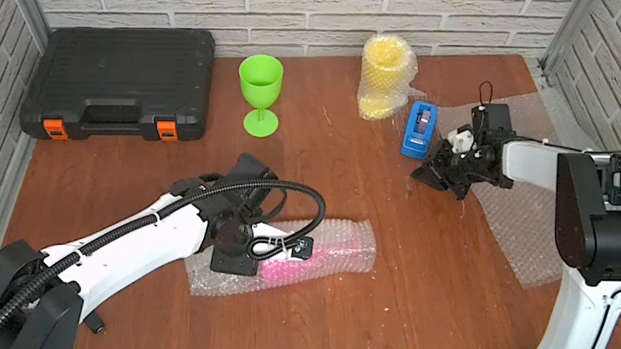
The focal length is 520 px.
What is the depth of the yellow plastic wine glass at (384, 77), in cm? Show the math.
Actual size: about 17.4 cm
Endpoints: (382, 117), (387, 37)
Size in pixels = sqrt((387 - 382)^2 + (117 - 37)^2) = 80 px
Depth = focal length * actual size / size in pixels = 520 * 17.4 / 80 = 113.1 cm
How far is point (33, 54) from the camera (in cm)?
118.3
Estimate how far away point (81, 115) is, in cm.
103.3
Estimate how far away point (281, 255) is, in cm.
73.7
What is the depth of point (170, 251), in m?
0.563
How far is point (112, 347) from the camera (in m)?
0.835
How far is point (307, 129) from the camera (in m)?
1.106
